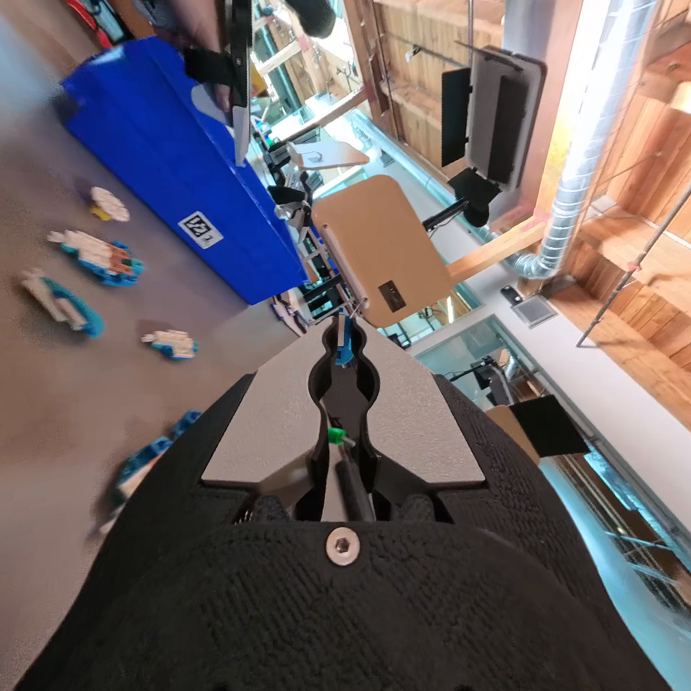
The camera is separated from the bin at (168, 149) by 28cm.
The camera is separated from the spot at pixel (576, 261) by 362cm.
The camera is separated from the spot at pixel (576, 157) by 201cm.
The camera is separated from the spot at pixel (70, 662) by 4cm.
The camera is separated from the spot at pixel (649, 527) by 310cm.
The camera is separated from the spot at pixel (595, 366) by 339cm.
